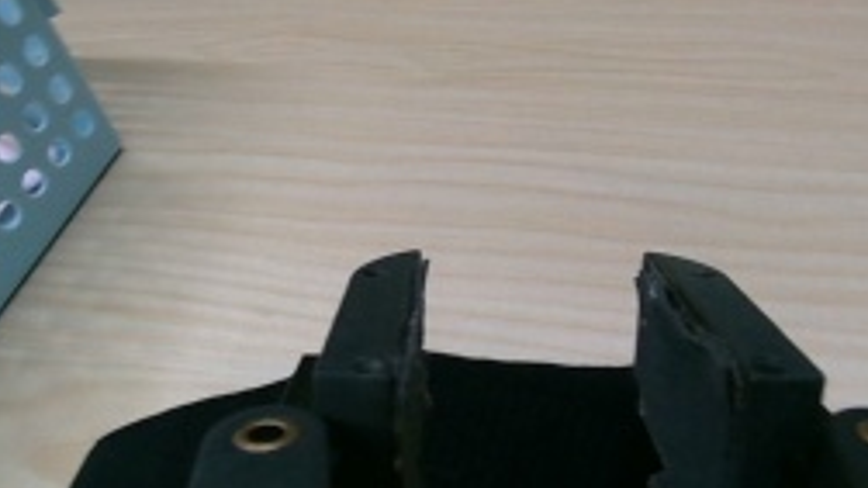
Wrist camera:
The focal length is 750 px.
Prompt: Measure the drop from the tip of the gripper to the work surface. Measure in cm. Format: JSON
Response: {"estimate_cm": 8.5}

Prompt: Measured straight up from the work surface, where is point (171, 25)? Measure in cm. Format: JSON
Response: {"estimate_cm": 0.0}

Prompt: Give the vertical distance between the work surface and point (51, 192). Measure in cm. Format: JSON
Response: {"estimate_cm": 1.6}

